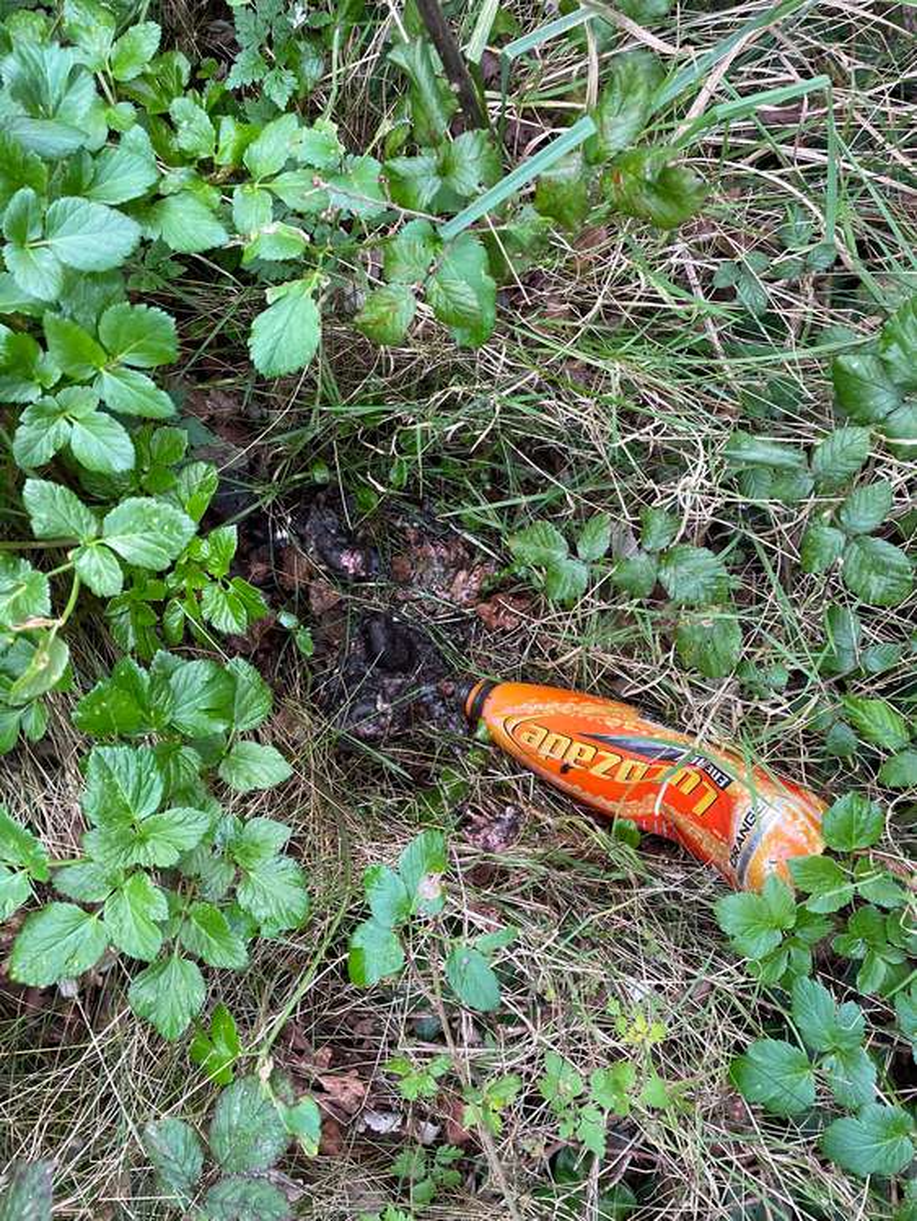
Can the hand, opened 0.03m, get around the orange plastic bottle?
no
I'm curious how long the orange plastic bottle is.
Maybe 0.222m.
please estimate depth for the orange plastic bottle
Roughly 0.894m from the viewpoint.
